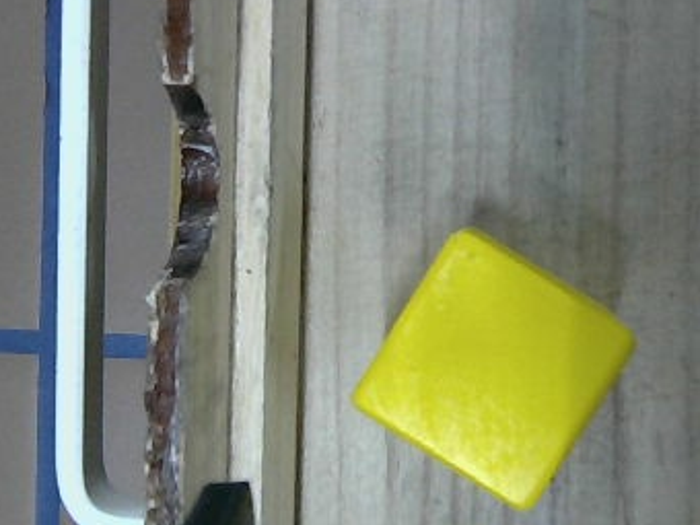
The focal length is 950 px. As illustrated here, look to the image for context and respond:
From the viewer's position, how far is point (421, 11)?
0.797 ft

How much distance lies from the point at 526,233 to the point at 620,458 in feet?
0.203

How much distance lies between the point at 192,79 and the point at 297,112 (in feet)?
0.167

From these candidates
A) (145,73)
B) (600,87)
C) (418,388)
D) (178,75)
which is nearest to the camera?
(178,75)

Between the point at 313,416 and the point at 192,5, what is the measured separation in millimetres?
111

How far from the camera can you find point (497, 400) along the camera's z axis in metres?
0.211

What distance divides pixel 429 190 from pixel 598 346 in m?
0.061

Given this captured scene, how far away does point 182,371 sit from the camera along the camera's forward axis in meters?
0.194

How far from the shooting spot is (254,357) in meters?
0.220

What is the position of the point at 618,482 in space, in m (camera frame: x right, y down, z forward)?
(0.068, 0.056, 0.241)

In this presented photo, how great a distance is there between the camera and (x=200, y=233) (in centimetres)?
20.5

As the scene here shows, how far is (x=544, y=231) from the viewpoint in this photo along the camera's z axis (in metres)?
0.239

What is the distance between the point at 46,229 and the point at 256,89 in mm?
207

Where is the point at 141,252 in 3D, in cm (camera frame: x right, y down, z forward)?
(-8.3, -0.5, 39.3)

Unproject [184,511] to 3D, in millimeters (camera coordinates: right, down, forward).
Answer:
(-32, 49, 195)

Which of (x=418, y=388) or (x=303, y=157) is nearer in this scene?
(x=418, y=388)

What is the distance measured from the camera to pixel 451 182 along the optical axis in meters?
0.243

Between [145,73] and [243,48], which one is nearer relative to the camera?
[243,48]

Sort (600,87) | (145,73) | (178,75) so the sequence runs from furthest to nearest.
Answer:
(145,73) > (600,87) > (178,75)

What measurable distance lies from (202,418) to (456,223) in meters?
0.081

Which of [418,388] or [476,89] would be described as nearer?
[418,388]

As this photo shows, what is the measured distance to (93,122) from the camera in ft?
0.765

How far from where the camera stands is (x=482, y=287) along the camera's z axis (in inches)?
8.28
